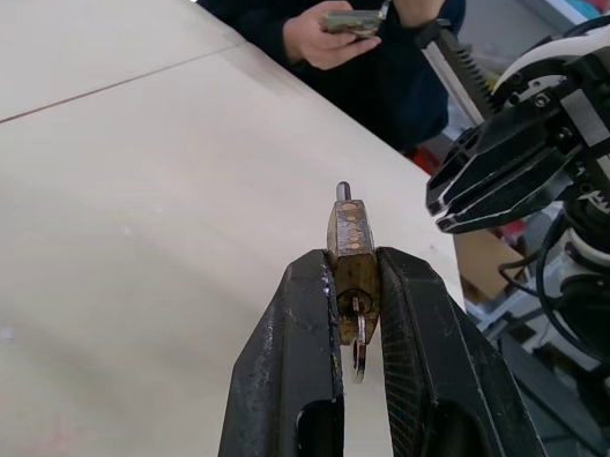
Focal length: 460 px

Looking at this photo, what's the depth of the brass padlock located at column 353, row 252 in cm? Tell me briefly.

Around 9.5 cm.

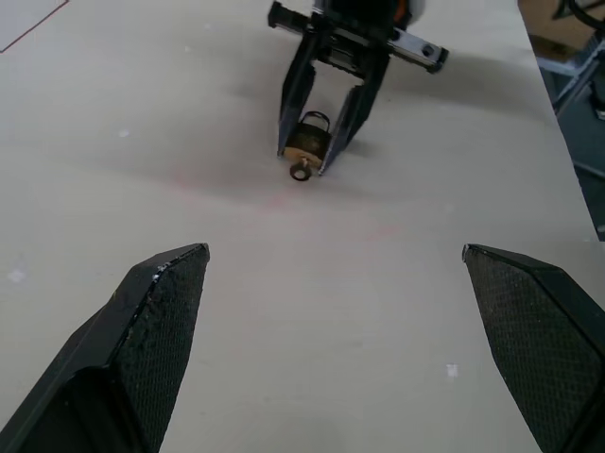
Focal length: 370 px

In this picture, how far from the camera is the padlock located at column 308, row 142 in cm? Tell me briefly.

Its depth is about 20.3 cm.

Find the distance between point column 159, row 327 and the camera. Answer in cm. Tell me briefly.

Roughly 6.7 cm.

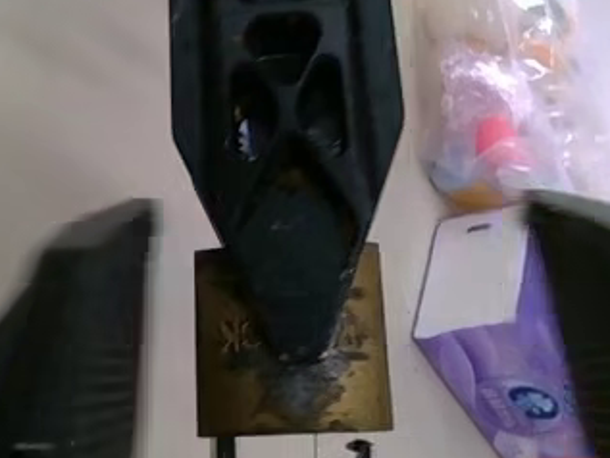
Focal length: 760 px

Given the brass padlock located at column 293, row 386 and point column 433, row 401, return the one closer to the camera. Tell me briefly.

The brass padlock located at column 293, row 386 sits closer.

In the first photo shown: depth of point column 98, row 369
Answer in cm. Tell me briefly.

It's 18.0 cm away.

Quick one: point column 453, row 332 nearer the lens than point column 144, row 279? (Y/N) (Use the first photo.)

Y.

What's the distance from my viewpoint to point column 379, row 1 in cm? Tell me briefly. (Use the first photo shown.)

It's 67.7 cm away.

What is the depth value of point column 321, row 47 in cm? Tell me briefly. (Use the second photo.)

Around 19.9 cm.

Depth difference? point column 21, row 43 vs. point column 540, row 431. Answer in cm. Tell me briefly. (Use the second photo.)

Point column 21, row 43 sits 17.5 cm further back.

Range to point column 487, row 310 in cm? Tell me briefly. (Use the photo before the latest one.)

It's 8.9 cm away.

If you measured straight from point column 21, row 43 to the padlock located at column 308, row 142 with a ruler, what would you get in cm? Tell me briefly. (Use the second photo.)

Looks like 20.7 cm.

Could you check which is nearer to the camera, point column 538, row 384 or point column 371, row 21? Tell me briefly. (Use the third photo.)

Point column 371, row 21, by the look of it.

